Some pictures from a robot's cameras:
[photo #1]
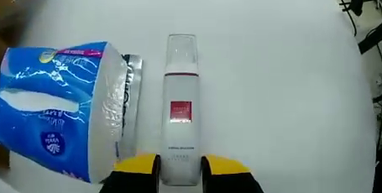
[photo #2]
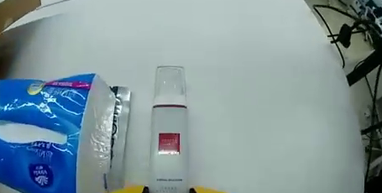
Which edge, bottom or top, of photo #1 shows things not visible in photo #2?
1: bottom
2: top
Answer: 1
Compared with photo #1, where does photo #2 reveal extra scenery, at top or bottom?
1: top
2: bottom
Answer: 1
